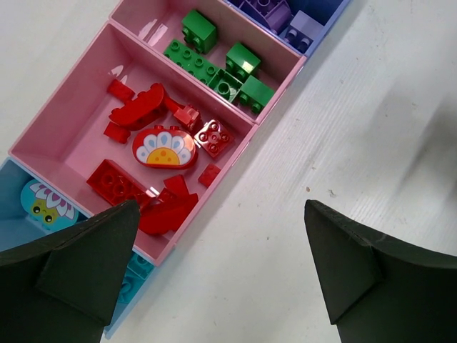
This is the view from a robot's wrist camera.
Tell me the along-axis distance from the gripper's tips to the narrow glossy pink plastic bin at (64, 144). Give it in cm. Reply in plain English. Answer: In the pointing direction, the distance still to close between the jaws and the narrow glossy pink plastic bin at (64, 144) is 13.0 centimetres.
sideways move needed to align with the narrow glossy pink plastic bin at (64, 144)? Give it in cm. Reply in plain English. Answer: Taken left-right from the claw, the narrow glossy pink plastic bin at (64, 144) is located 17.0 centimetres to the left.
